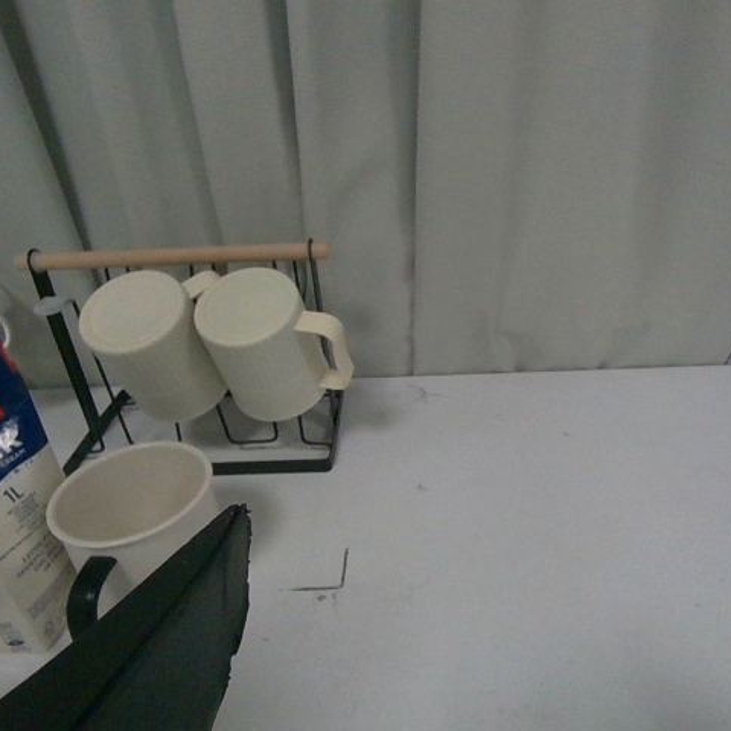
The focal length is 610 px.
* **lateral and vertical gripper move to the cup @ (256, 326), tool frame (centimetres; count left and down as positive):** [12.4, 11.1]
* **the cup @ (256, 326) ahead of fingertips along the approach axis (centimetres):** 30.0
